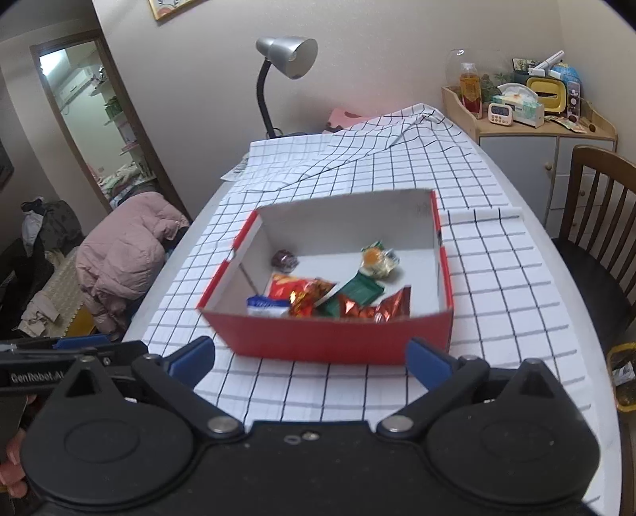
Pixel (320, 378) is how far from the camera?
34.1 cm.

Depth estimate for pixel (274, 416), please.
31.8 cm.

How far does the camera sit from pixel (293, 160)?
85.7 cm.

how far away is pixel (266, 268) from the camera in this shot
48.9 cm.

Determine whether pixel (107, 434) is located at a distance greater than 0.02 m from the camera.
Yes.

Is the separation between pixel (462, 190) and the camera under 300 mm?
No.

